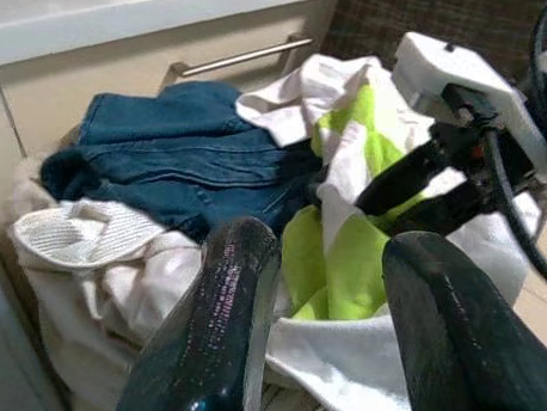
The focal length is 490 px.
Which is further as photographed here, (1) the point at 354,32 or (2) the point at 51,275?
(1) the point at 354,32

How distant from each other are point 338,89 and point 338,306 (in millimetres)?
289

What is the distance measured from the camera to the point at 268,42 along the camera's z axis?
0.657 metres

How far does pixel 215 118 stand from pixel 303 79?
112 mm

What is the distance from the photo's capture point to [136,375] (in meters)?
0.065

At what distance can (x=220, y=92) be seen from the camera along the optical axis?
529 millimetres

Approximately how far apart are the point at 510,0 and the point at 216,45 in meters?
0.335

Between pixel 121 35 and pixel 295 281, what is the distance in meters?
0.316

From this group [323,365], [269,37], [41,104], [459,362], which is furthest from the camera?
[269,37]

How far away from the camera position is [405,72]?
0.256m

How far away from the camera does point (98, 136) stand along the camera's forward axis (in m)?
0.410

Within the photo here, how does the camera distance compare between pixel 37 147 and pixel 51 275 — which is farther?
pixel 37 147

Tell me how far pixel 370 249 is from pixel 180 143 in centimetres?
21.8

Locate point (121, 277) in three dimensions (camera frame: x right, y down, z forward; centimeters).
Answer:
(-9.6, 4.6, 31.1)

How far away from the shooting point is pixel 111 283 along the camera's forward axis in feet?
1.013

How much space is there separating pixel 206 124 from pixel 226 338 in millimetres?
400

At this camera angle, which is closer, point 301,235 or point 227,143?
point 301,235

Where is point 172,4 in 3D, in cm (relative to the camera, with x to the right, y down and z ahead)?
(-10.5, -20.9, 50.5)

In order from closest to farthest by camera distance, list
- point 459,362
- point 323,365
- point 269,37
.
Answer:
point 459,362 < point 323,365 < point 269,37

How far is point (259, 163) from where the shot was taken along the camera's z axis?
44.3cm

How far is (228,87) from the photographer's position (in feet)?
1.797

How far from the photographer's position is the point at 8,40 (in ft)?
1.325

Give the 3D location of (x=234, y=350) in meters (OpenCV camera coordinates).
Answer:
(-0.005, 0.019, 0.064)
